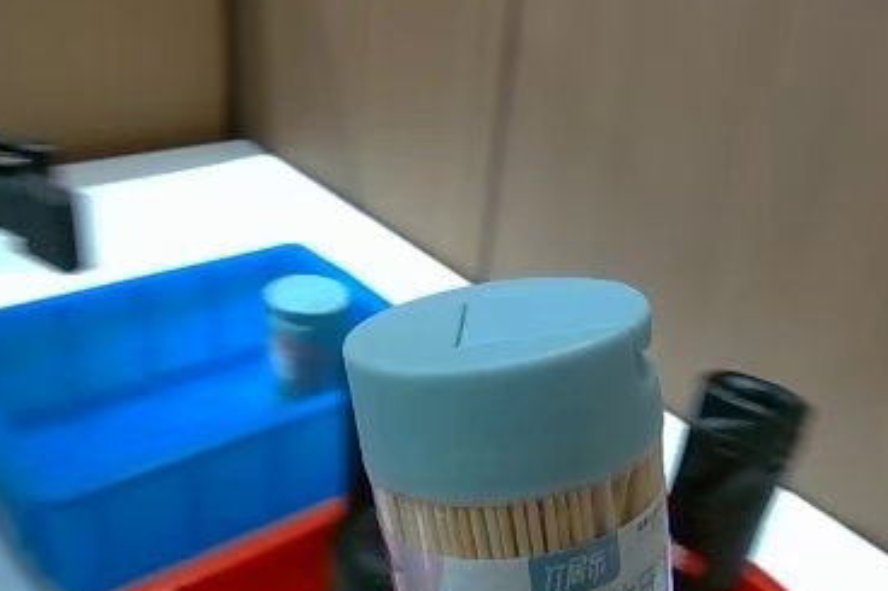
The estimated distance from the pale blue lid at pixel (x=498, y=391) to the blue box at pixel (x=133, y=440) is 49.6 centimetres.
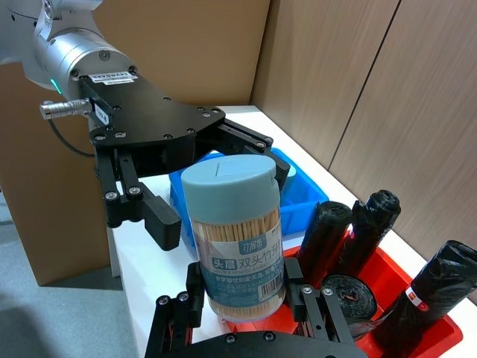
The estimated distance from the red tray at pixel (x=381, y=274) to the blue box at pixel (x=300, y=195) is 19.1 centimetres.
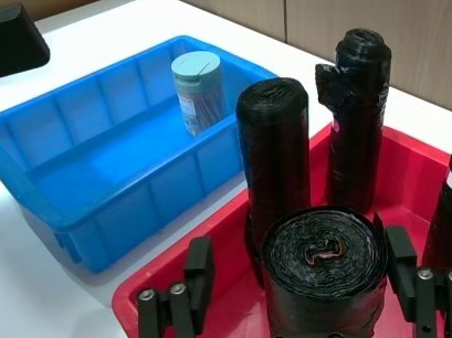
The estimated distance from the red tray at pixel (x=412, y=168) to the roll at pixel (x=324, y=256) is 21.5 centimetres.
